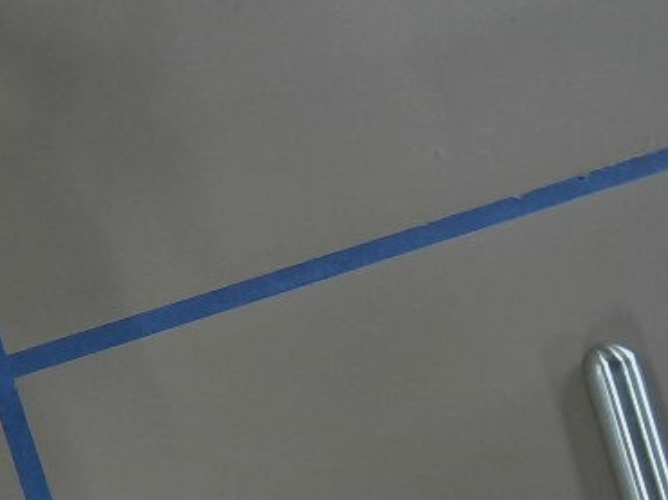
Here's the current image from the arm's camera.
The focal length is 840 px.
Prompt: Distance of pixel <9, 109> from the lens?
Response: 35.9 cm

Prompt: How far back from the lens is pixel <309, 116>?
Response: 37.4 cm

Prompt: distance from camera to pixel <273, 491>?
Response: 35.0 cm

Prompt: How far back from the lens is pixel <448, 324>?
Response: 36.8 cm

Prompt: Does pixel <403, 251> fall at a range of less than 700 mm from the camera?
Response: yep

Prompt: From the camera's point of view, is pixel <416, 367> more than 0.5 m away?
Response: nope

